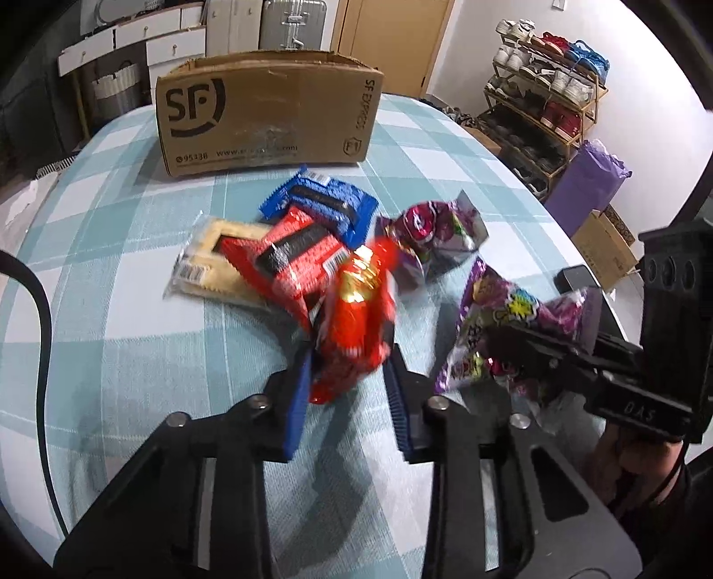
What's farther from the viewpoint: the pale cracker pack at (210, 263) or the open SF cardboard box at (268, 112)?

open SF cardboard box

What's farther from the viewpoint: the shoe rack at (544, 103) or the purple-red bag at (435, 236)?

shoe rack

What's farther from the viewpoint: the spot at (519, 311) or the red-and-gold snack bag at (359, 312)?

spot at (519, 311)

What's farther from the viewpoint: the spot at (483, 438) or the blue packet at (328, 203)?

blue packet at (328, 203)

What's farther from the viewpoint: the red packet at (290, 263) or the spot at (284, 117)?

spot at (284, 117)

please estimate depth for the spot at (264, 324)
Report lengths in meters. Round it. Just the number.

0.15

